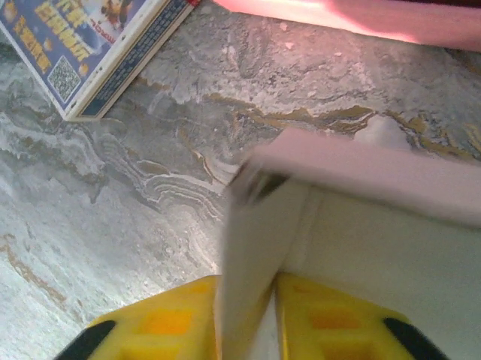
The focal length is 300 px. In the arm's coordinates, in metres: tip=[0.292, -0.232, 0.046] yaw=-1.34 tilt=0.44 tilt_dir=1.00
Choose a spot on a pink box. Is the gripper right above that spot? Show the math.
Pink box: at (443, 24)
Spot straight below the gripper: (248, 291)
Offset right in the image ≈ 0.049 m
Offset up in the image ≈ 0.074 m
Image right, in the arm's axes = (cos(yaw), sin(yaw)) = (cos(-1.34), sin(-1.34)) = (0.229, -0.973)
Image up, in the arm's axes = (-sin(yaw), cos(yaw)) = (0.973, 0.229)
Move = offset right * image right + offset up * image up = 0.049 * (0.229, -0.973) + 0.074 * (0.973, 0.229) = (0.083, -0.031) m
New position = tip + move = (0.292, -0.232) + (0.083, -0.031) = (0.375, -0.263) m
Distance to move = sqrt(0.083^2 + (-0.031)^2) = 0.089 m
Lined up (within 0.02 m)? 0.089 >= 0.02, so no
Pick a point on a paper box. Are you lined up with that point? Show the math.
Paper box: at (378, 224)
Spot straight below the gripper: (248, 291)
Offset right in the image ≈ 0.039 m
Offset up in the image ≈ 0.020 m
Image right, in the arm's axes = (cos(yaw), sin(yaw)) = (cos(-1.34), sin(-1.34)) = (0.229, -0.973)
Image up, in the arm's axes = (-sin(yaw), cos(yaw)) = (0.973, 0.229)
Move = offset right * image right + offset up * image up = 0.039 * (0.229, -0.973) + 0.020 * (0.973, 0.229) = (0.028, -0.033) m
New position = tip + move = (0.292, -0.232) + (0.028, -0.033) = (0.320, -0.265) m
Distance to move = sqrt(0.028^2 + (-0.033)^2) = 0.043 m
Lined up (within 0.02 m)? 0.043 >= 0.02, so no
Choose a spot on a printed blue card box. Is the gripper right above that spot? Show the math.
Printed blue card box: at (84, 48)
Spot straight below the gripper: (248, 291)
Offset right in the image ≈ -0.069 m
Offset up in the image ≈ 0.083 m
Image right, in the arm's axes = (cos(yaw), sin(yaw)) = (cos(-1.34), sin(-1.34)) = (0.229, -0.973)
Image up, in the arm's axes = (-sin(yaw), cos(yaw)) = (0.973, 0.229)
Move = offset right * image right + offset up * image up = -0.069 * (0.229, -0.973) + 0.083 * (0.973, 0.229) = (0.065, 0.086) m
New position = tip + move = (0.292, -0.232) + (0.065, 0.086) = (0.357, -0.146) m
Distance to move = sqrt(0.065^2 + 0.086^2) = 0.108 m
Lined up (within 0.02 m)? 0.108 >= 0.02, so no
